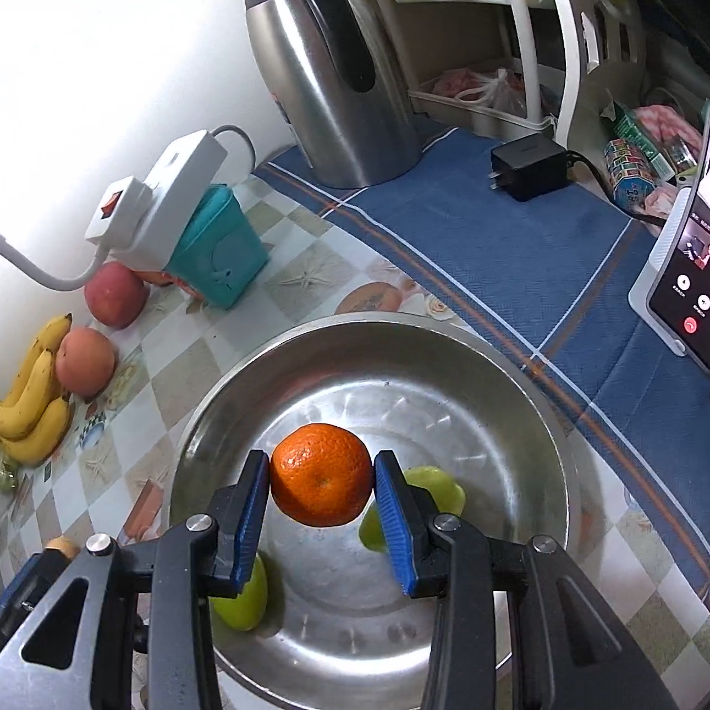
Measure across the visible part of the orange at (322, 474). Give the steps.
True size ≈ 3.7 cm
Edge pixels: (322, 423), (322, 527)
Size in pixels = 527 − 423 = 104 px
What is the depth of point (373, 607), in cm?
15.4
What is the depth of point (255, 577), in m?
0.162
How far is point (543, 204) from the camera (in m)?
0.215
